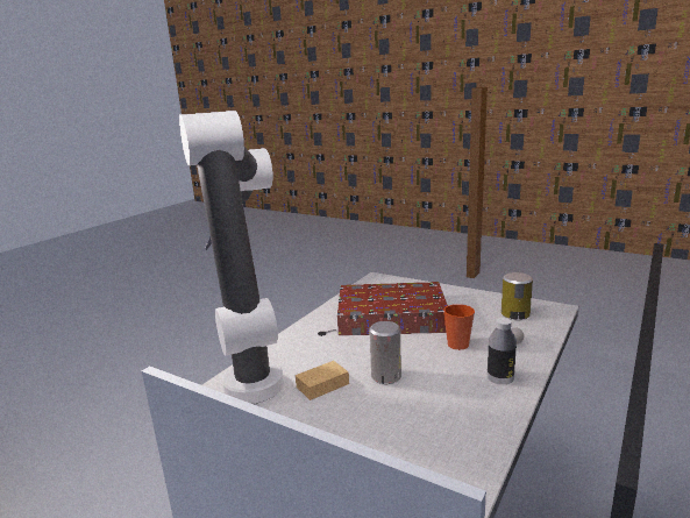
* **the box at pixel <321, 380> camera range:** 1.05 metres.
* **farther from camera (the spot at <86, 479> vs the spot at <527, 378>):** The spot at <86, 479>.
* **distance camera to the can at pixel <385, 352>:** 1.05 metres.
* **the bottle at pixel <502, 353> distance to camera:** 1.04 metres.
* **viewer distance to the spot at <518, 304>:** 1.31 metres.
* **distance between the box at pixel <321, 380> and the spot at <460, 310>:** 0.39 metres.
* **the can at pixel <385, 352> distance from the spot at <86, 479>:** 1.37 metres.
